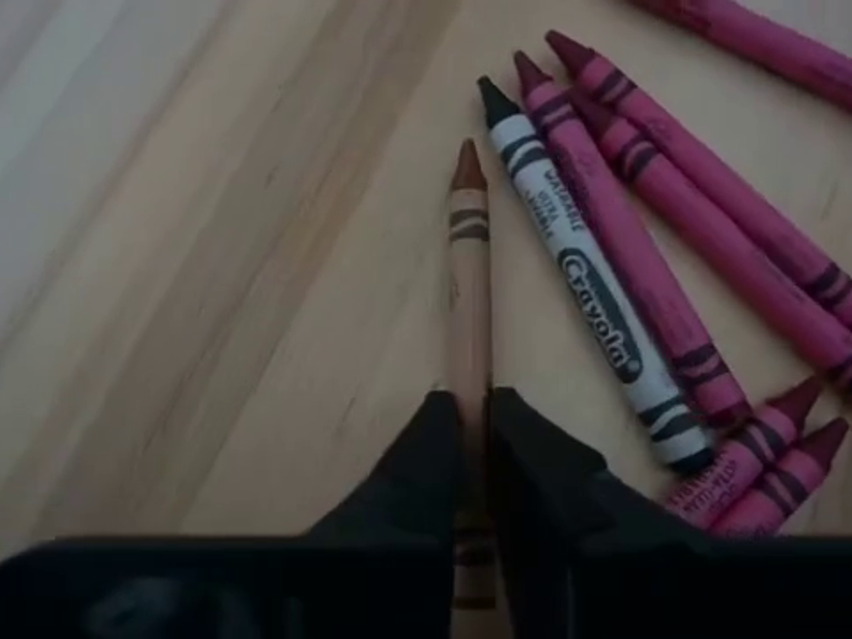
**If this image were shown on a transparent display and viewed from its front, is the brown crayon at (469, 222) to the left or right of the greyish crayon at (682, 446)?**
Left.

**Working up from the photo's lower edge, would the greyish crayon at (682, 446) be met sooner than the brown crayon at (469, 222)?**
Yes.

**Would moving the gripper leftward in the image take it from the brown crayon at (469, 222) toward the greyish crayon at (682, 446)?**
No.

